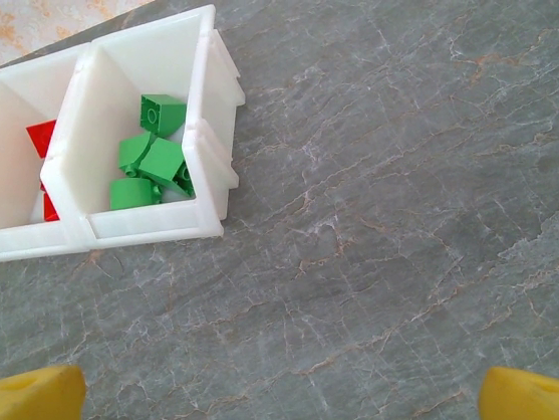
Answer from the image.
the green lego @ (133, 148) horizontal side vs hand: Left
TCP lateral offset to the green brick @ (129, 191): 5.0 inches to the left
